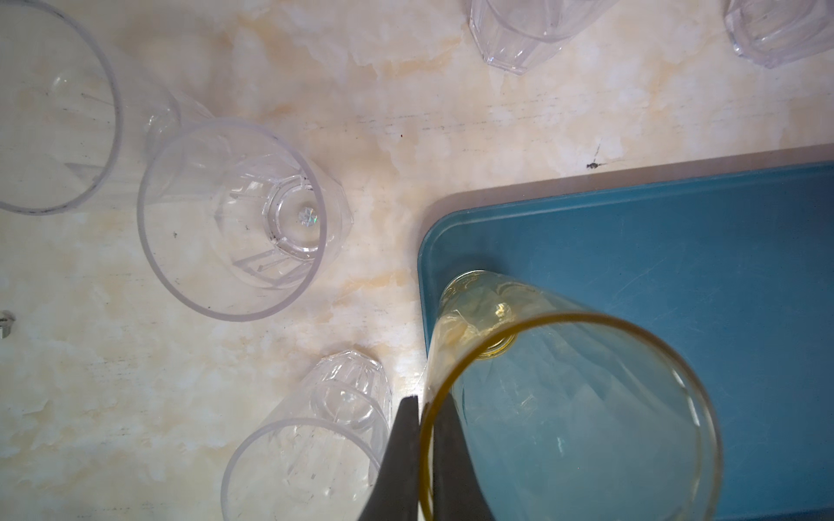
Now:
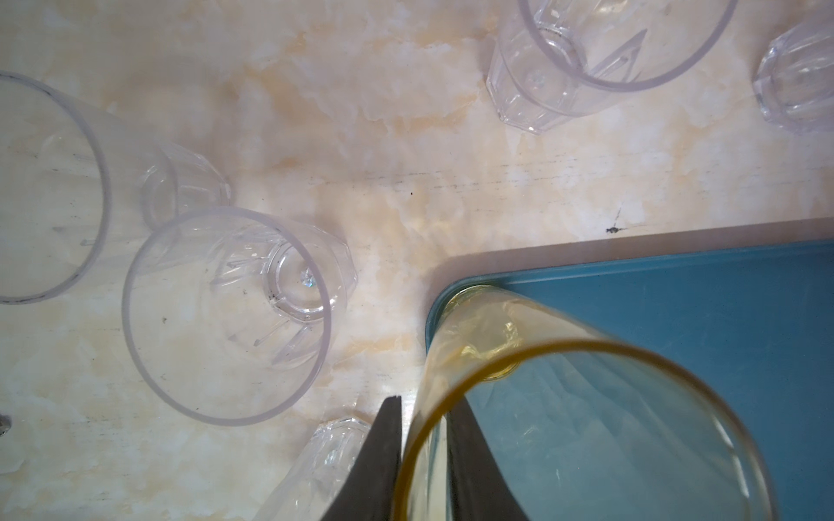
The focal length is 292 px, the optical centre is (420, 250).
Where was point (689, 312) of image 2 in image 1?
[665, 241]
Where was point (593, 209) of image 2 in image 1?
[574, 146]
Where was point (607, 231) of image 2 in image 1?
[588, 166]
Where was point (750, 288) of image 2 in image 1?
[722, 216]
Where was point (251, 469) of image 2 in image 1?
[259, 402]
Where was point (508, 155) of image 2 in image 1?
[492, 95]
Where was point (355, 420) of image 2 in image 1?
[355, 353]
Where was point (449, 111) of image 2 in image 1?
[435, 54]
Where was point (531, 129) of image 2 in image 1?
[513, 69]
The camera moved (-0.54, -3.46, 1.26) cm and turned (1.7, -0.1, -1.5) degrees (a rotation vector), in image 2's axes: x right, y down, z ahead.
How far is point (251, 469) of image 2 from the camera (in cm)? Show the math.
Match in image 1: (259, 402)
Lens distortion: small, but non-square pixels can throw off triangulation
Estimated depth ≈ 21.3 cm
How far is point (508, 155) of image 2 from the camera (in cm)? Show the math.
Match in image 1: (492, 95)
Lens distortion: small, but non-square pixels can throw off triangulation
Estimated depth ≈ 19.4 cm
